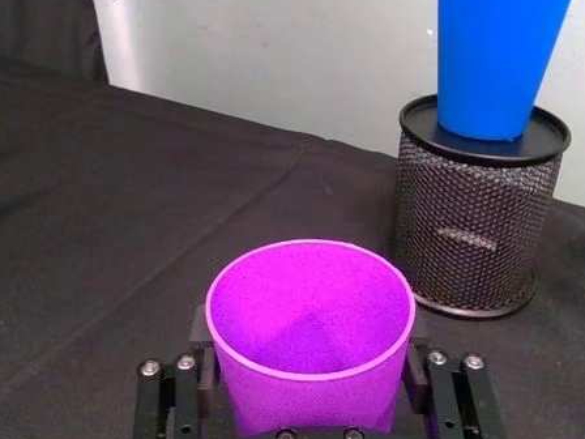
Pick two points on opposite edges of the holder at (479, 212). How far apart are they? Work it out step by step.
Physical span ≈ 7.3 cm
Edge pixels: (397, 199), (543, 217)
Span in the image = √((543 − 397)² + (217 − 199)²) = 147 px
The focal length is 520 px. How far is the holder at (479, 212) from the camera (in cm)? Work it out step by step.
Distance from the camera = focal length × physical span / span in the image = 520 × 7.3 / 147 = 25.8 cm
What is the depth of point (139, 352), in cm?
25.9
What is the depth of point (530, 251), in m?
0.27
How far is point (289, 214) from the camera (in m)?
0.37
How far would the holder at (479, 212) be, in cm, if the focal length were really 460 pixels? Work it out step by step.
Distance from the camera = focal length × physical span / span in the image = 460 × 7.3 / 147 = 22.8 cm
